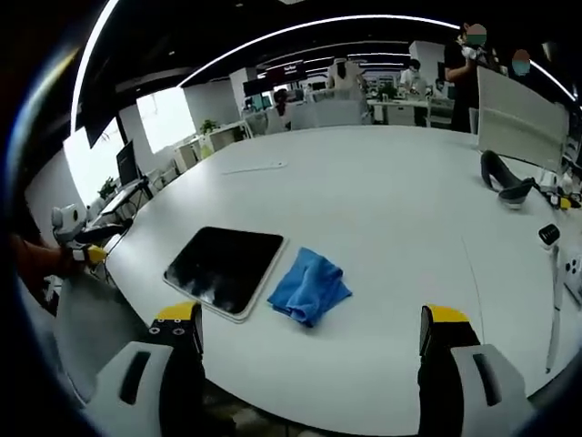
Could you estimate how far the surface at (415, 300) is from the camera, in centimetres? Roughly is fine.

about 19 cm

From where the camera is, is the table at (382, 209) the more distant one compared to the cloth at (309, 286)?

yes

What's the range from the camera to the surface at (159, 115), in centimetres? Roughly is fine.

about 330 cm

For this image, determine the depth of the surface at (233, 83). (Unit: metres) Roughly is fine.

about 4.32 m

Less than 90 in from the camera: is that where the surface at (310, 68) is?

no

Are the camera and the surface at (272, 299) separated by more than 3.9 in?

yes

